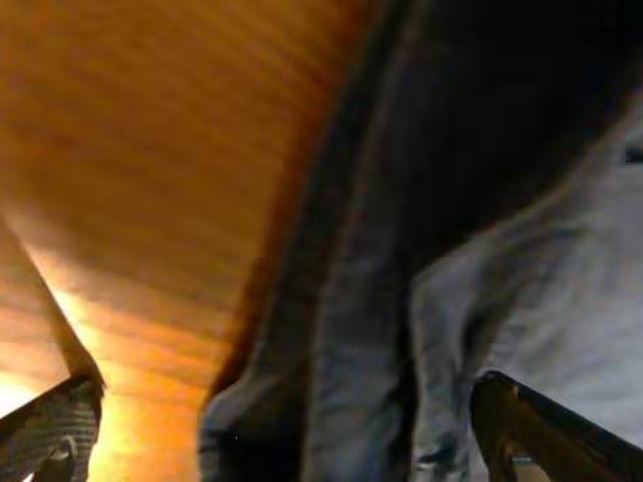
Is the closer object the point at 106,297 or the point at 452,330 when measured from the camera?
the point at 106,297

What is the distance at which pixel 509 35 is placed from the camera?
9.2 centimetres

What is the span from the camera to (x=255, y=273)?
0.096 m

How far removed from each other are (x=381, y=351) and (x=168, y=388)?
57 mm

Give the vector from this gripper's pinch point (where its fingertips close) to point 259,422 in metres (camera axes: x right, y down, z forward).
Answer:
(-0.009, 0.016, 0.024)

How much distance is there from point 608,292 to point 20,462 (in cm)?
16.4

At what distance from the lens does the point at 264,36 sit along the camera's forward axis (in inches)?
2.83

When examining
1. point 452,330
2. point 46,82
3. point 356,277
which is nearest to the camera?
point 46,82

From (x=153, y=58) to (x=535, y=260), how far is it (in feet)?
0.370

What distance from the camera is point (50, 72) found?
61 millimetres

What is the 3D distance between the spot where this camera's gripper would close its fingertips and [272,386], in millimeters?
22

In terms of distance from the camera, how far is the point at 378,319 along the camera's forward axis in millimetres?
116

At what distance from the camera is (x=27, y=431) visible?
0.216 feet

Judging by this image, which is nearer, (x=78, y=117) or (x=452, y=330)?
(x=78, y=117)

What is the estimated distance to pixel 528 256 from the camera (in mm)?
127

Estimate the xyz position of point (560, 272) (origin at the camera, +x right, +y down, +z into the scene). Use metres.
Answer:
(0.071, 0.009, 0.135)

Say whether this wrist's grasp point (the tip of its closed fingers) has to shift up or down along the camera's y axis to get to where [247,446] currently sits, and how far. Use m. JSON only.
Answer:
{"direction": "down", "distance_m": 0.024}

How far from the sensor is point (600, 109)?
0.363 feet

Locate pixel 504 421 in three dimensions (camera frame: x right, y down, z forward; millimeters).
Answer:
(35, 34, 85)

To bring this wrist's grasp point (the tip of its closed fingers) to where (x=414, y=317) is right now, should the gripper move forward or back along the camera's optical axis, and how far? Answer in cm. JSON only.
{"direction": "forward", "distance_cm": 2.5}

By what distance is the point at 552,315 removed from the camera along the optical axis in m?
0.143

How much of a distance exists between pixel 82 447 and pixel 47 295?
3.3cm

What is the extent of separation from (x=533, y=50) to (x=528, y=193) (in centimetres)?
3.5

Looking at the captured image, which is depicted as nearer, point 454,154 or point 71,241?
point 71,241

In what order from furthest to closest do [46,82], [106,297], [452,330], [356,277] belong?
[452,330] → [356,277] → [106,297] → [46,82]

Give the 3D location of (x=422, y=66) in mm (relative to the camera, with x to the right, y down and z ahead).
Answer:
(20, -35, 88)

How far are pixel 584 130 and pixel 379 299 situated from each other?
6.5cm
